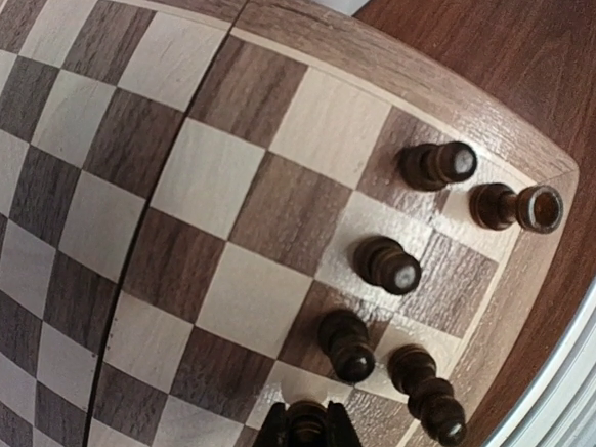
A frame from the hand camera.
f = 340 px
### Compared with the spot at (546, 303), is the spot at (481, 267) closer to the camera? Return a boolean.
True

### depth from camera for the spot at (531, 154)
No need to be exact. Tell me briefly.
In camera coordinates, the spot at (531, 154) has a depth of 11 centimetres.

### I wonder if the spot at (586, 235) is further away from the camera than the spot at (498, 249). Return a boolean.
True

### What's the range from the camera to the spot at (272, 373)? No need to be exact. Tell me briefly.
Relative to the camera, the spot at (272, 373) sits at a depth of 11 centimetres.

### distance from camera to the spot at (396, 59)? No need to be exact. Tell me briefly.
The distance from the camera to the spot at (396, 59) is 10 centimetres.

